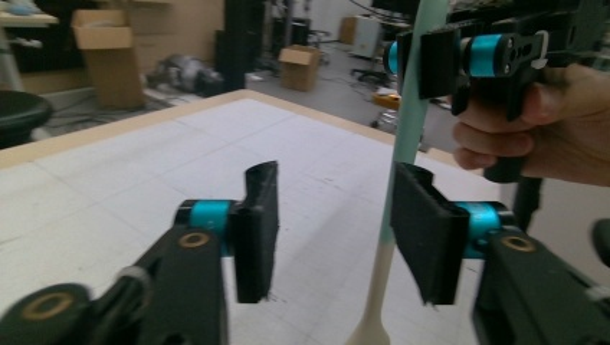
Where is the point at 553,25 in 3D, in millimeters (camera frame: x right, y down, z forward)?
(125, -74, 156)

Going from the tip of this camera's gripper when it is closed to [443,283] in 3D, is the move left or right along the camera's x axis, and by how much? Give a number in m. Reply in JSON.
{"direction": "right", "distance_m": 0.021}

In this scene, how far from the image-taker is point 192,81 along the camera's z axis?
236.4 centimetres

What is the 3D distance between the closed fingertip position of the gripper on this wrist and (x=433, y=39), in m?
0.09

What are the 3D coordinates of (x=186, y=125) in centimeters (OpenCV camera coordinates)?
(-19.4, -7.6, 50.9)

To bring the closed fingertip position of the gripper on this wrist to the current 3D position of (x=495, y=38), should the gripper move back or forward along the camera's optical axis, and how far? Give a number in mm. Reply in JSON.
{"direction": "forward", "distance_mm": 21}

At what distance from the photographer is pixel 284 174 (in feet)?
1.37

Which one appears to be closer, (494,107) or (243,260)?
(243,260)

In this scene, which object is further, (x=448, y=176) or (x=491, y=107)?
(x=448, y=176)

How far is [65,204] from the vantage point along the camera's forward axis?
12.29 inches

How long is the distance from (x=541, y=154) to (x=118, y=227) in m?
0.35

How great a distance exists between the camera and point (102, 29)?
1.77 meters

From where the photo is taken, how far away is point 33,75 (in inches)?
80.56

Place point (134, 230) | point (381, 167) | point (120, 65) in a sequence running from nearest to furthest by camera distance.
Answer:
point (134, 230)
point (381, 167)
point (120, 65)

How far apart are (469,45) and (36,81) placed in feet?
8.99

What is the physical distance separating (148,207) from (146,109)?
207.3 cm

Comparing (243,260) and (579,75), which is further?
(579,75)

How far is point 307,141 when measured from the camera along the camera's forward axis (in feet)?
1.70

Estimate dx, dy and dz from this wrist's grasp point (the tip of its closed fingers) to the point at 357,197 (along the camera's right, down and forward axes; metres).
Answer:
(0.056, 0.024, 0.279)

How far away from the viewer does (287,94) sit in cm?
286.0

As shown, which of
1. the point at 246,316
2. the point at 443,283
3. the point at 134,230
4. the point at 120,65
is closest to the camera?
the point at 443,283

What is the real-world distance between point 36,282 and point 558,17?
37.4 centimetres

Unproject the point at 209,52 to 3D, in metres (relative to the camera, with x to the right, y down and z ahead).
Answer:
(-0.957, -1.201, 3.108)

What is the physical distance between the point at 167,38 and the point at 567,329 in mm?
3109

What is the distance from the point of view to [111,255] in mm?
265

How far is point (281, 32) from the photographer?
11.214 ft

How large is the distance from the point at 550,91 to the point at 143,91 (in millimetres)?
2371
